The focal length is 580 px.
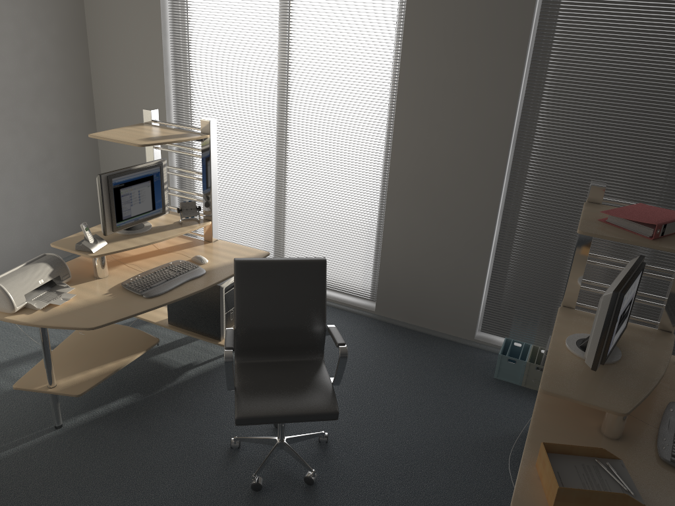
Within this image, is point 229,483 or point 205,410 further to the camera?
point 205,410

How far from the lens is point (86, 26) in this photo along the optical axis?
16.1 ft

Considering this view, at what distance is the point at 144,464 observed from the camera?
3.09 meters

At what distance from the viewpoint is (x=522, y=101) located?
3.80 metres

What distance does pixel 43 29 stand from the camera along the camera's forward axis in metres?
4.57

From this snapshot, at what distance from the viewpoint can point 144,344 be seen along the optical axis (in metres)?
3.62

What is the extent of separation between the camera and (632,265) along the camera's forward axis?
8.61 ft

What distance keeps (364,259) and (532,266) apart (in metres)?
1.27

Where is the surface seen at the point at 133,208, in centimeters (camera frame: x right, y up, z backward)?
(-126, 27, -360)

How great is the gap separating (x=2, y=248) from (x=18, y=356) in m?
1.20

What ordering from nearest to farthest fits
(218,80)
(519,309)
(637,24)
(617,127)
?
(637,24) < (617,127) < (519,309) < (218,80)

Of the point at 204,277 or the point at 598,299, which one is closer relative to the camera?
the point at 204,277

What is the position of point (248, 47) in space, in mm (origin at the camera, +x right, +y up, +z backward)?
(-669, 1554, -4410)

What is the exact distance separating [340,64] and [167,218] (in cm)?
162

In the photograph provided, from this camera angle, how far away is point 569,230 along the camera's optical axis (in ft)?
12.7

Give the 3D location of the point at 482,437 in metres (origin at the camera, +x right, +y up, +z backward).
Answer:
(0.86, -1.09, -3.45)

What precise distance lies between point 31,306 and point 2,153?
6.65 feet

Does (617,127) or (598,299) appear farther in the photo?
(598,299)

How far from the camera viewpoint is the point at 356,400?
3.69 m

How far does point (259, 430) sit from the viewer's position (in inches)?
133

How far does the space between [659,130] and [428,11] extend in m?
1.58

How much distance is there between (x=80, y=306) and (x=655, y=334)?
2.95m

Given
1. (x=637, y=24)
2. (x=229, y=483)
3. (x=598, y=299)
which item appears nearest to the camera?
(x=229, y=483)
